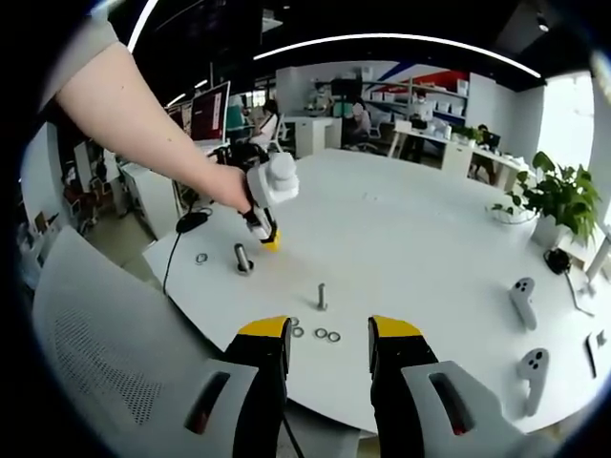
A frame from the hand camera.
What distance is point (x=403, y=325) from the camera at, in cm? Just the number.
9.1

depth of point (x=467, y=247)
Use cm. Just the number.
41.9

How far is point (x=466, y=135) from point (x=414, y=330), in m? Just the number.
3.426

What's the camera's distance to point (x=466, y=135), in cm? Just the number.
226.2

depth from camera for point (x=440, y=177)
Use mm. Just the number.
840

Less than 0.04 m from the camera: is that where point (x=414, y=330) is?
No

